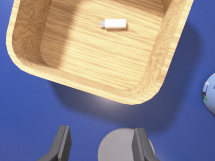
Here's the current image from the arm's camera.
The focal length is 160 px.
Find the distance between the plug at [113, 23] and the camera.
A. 18 inches
B. 9 inches
B
Say how far the plug at [113, 23] is from the bin at [94, 51].
A. 2 inches
B. 4 inches
A
Find the distance between the coaster at [118, 152] and the camera.
A. 10 inches
B. 18 inches
A
Find the distance between pixel [82, 107] and the coaster at [118, 152].
A. 2 inches
B. 4 inches
C. 1 inch
B
I'd like to know the distance between pixel [80, 61] and pixel [143, 53].
A. 2 inches
B. 12 inches
C. 4 inches
D. 7 inches
C
Would pixel [82, 107] be farther from the viewpoint than pixel [167, 62]?
A. No
B. Yes
B
Estimate the real-world distance between pixel [165, 83] and pixel [167, 62].
3 inches
